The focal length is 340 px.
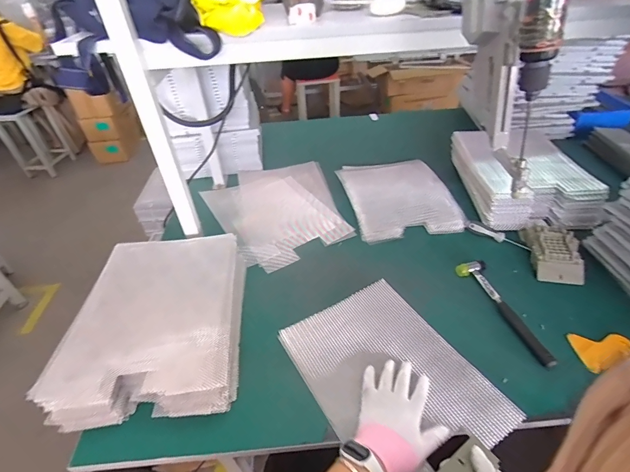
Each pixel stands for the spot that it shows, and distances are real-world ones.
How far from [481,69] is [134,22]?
0.51 meters

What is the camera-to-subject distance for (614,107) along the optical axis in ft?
3.50

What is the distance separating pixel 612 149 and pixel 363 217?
767 mm

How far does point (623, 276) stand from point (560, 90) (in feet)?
2.08

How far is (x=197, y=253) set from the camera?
0.68 meters

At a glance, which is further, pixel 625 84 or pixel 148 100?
pixel 625 84

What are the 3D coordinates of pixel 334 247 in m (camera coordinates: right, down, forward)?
(0.046, 0.026, 0.815)

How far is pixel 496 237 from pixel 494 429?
1.427 feet

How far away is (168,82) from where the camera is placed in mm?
900

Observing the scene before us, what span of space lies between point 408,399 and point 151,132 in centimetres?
62.1

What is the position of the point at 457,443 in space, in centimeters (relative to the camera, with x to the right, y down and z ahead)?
(21.2, 30.9, 51.1)

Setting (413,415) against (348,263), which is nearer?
(413,415)

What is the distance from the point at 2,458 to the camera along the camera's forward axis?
54.55 inches

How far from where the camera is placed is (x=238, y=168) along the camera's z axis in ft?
3.58

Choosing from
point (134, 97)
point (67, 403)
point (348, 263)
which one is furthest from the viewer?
point (348, 263)

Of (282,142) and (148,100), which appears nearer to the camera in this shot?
(148,100)

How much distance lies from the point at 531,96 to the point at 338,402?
49.5cm

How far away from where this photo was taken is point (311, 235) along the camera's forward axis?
86.1 cm

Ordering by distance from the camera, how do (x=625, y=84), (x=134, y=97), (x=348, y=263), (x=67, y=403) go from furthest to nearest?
(x=625, y=84) → (x=348, y=263) → (x=134, y=97) → (x=67, y=403)

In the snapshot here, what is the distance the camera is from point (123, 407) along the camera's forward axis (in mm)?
532

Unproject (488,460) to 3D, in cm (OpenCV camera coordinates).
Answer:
(23.6, 30.5, 46.6)

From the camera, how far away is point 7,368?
150.0cm

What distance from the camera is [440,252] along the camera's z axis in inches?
31.03
